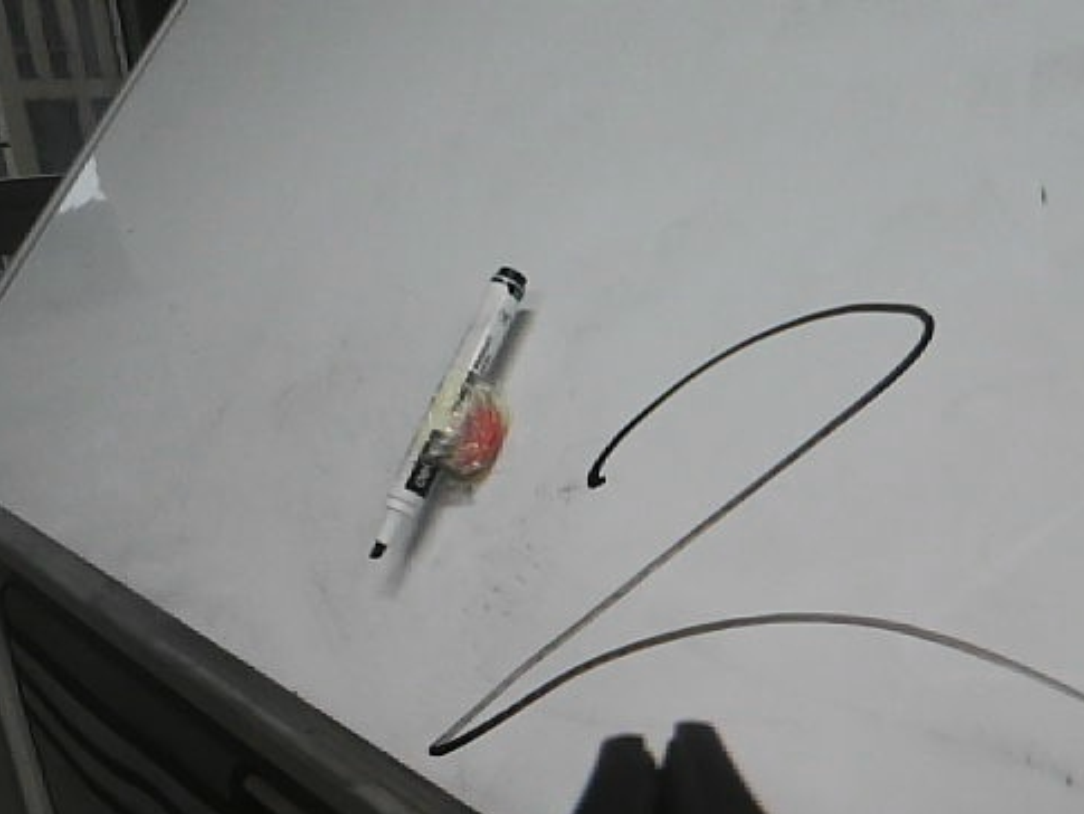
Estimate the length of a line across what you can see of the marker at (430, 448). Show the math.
True size: about 13.7 cm
Endpoints: (379, 558), (514, 271)
Size in the image = sqrt((514 - 379)^2 + (558 - 271)^2) = 317 px
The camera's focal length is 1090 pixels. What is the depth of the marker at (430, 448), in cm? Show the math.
Depth = focal length * true size / size in the image = 1090 * 13.7 / 317 = 47.1 cm
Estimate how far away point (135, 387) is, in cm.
66.4
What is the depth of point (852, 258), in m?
0.401
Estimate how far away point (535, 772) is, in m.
0.383
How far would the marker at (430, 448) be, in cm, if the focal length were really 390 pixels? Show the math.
Depth = focal length * true size / size in the image = 390 * 13.7 / 317 = 16.9 cm
